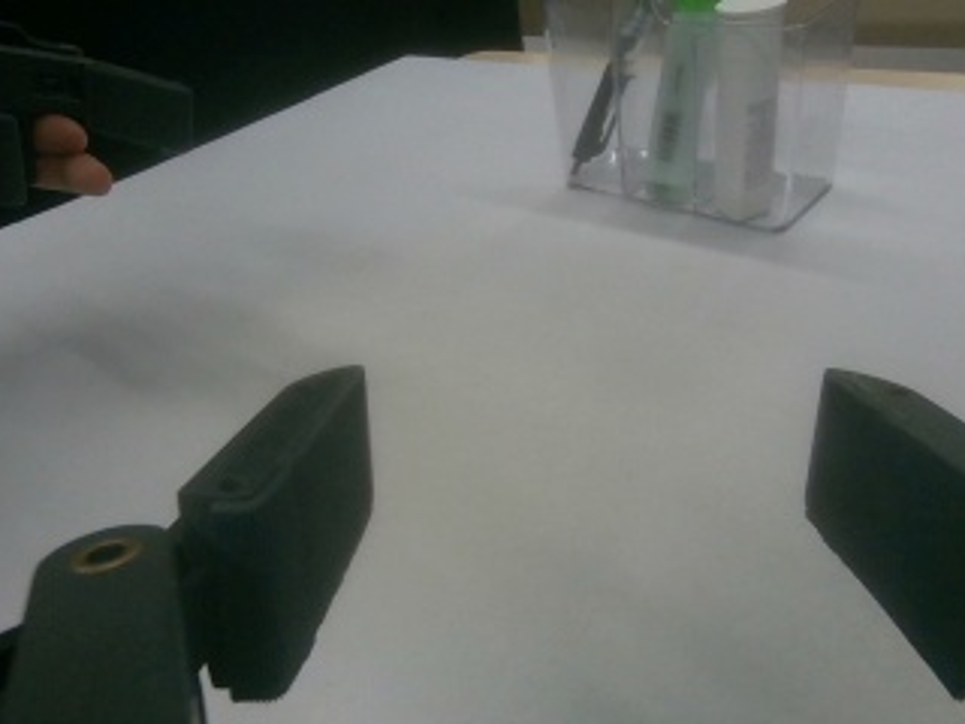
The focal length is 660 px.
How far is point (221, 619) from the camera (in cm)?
6.7
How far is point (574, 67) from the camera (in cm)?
31.2
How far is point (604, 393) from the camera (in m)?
0.231
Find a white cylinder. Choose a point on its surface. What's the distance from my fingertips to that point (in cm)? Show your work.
Where the fingertips would meet: at (581, 400), depth ≈ 11.2 cm
White cylinder: at (755, 164), depth ≈ 28.1 cm
Ahead = object depth - fingertip depth = 28.1 - 11.2 = 16.9 cm
Right of the fingertips ≈ 8.8 cm
Down from the fingertips ≈ -9.1 cm
Total distance = sqrt(ahead^2 + right^2 + down^2) = sqrt(16.9^2 + 8.8^2 + (-9.1)^2) = 21.1 cm
